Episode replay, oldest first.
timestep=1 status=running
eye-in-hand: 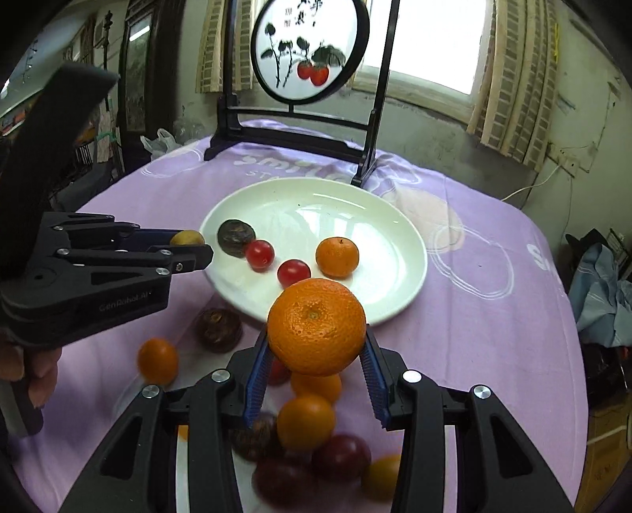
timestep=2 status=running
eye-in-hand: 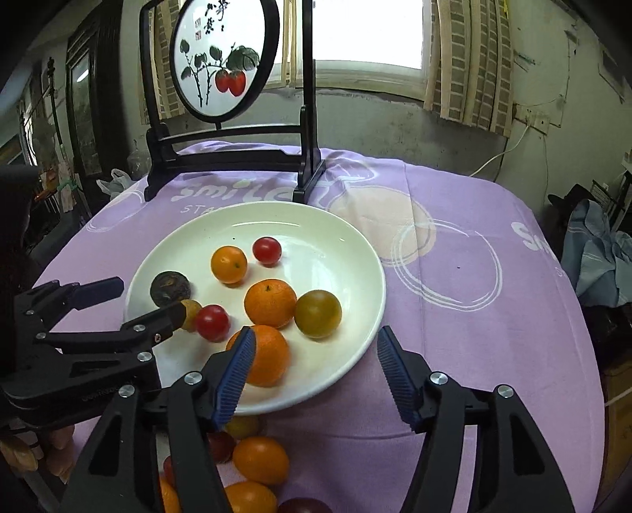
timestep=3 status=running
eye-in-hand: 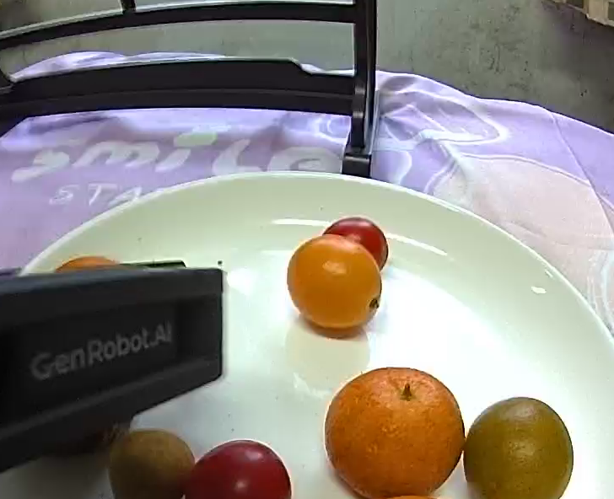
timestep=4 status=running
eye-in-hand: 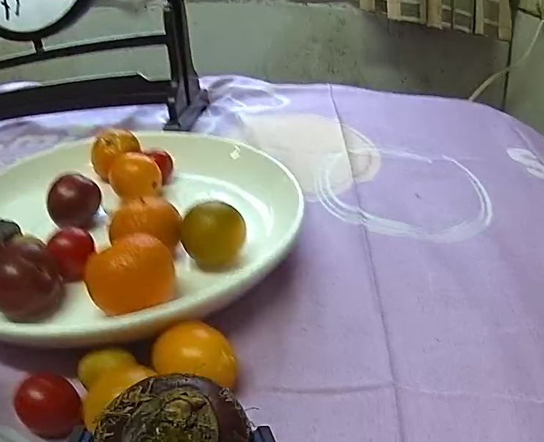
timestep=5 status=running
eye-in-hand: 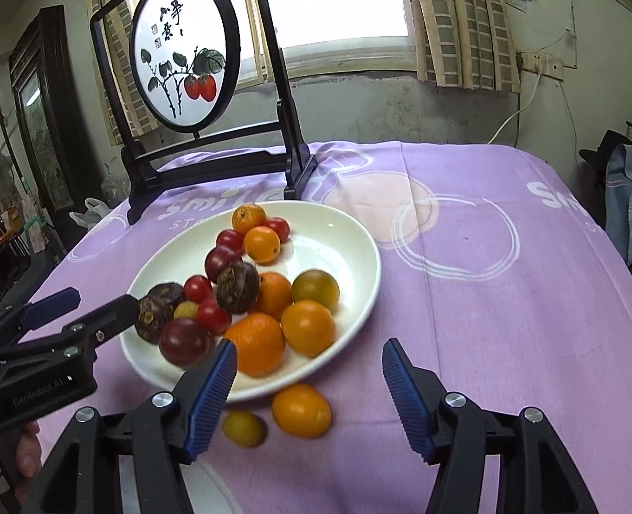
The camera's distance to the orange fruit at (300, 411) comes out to 154 mm.
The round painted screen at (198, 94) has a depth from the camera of 367 mm.
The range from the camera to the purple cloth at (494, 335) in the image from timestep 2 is 189 mm.
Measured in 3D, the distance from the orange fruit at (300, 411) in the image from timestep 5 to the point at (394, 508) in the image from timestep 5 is 88 mm.
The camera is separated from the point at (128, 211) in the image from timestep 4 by 254 mm.
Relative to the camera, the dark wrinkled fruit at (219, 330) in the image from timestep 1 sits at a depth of 182 mm.
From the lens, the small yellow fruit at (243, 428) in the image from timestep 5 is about 156 mm away.
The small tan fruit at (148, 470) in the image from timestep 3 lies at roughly 133 mm from the camera.
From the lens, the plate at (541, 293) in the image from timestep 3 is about 218 mm away.
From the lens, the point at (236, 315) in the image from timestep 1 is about 200 mm away.
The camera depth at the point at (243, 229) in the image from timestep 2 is 300 mm.
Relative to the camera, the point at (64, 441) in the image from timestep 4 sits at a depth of 161 mm.
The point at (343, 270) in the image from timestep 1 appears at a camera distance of 238 mm.
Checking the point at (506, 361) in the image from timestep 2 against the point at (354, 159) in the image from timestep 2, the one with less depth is the point at (506, 361) in the image from timestep 2.
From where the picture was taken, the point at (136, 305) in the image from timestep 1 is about 77 mm away.
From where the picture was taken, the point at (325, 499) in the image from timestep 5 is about 127 mm away.
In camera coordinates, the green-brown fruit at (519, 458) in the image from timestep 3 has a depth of 135 mm.
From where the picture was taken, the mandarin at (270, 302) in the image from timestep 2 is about 188 mm away.
